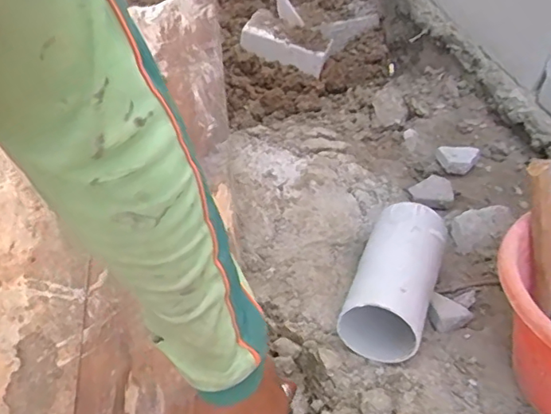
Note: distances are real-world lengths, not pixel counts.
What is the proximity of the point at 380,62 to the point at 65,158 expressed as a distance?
1.116 meters

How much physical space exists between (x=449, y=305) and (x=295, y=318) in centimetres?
19.4

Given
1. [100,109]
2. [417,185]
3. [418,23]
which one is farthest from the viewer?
[418,23]

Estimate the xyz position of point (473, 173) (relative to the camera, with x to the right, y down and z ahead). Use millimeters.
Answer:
(317, -53, 878)

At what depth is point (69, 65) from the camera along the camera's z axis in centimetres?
25.0

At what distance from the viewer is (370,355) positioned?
0.612 m

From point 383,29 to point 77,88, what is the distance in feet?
3.807

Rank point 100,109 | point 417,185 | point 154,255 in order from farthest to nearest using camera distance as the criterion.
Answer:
point 417,185, point 154,255, point 100,109

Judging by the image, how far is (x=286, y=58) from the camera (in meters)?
1.199

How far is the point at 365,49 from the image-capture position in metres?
1.322

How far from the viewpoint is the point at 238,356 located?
0.426m

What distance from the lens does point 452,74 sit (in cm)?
107.0

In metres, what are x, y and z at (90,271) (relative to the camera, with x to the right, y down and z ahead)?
(-0.237, 0.082, 0.696)

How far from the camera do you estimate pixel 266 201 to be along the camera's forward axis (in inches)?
30.57

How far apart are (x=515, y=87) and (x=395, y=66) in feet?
1.308

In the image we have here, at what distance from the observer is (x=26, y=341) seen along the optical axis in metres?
0.659

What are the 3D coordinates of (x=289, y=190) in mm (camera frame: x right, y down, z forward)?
(20, -24, 788)

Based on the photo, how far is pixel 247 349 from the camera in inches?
16.77

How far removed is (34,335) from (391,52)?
98.9cm

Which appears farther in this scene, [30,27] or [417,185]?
[417,185]

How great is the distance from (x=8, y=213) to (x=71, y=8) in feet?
2.055

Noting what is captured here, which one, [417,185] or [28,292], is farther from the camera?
[417,185]

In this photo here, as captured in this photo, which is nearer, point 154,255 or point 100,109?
point 100,109
